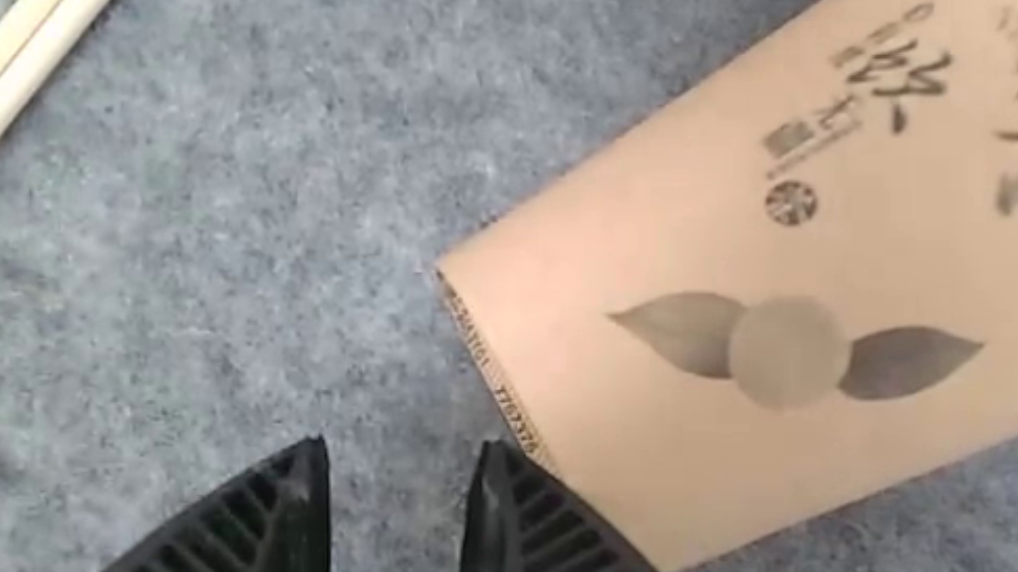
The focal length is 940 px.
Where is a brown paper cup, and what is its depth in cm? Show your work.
Location: (773, 311)
Opposite edges: (715, 76), (971, 451)
Apparent span = √((971 − 715)² + (451 − 76)²) = 454 px
True span ≈ 5.6 cm
Distance = focal length × true span ÷ apparent span = 940 × 5.6 ÷ 454 = 11.6 cm
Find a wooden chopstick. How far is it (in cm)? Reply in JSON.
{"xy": [26, 17], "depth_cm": 16.4}
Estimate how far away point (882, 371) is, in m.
0.108
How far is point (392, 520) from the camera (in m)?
0.157
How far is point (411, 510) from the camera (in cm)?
15.8
